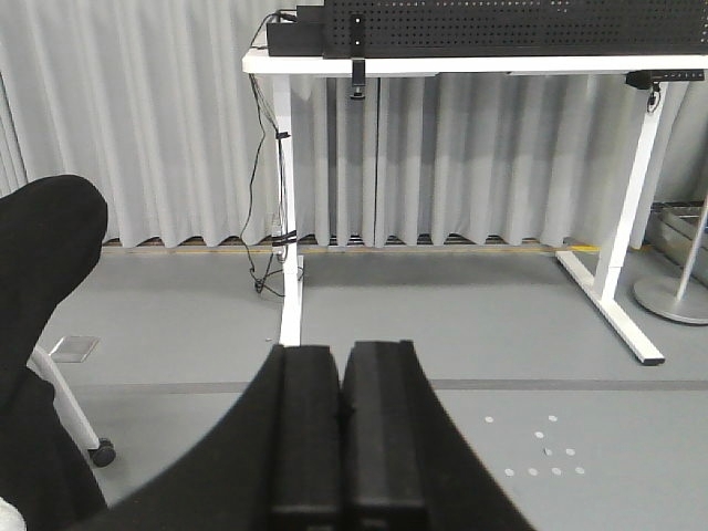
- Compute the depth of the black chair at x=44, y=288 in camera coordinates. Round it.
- The black chair at x=44, y=288 sits about 77 centimeters away.
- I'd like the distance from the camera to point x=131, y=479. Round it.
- 120 centimeters or so.
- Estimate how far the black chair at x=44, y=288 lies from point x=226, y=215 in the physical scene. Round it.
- It comes to 143 centimeters.
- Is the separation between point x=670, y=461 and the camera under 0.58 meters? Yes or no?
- No.
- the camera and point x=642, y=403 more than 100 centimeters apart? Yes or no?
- Yes.
